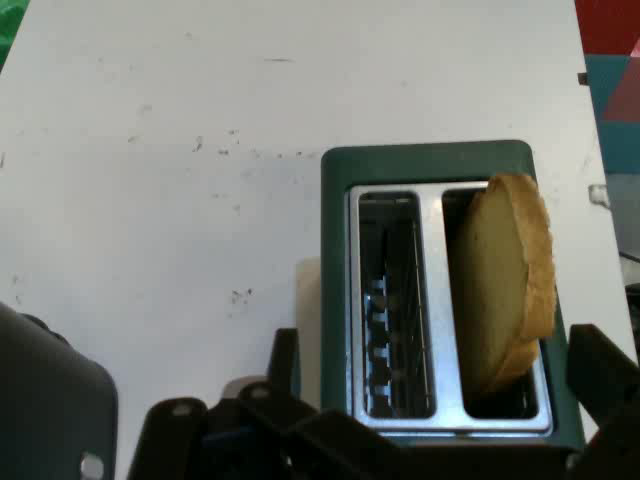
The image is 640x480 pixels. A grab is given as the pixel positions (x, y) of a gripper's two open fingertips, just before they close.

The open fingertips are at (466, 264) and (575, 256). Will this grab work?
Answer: Yes

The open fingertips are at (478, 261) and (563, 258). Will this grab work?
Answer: Yes

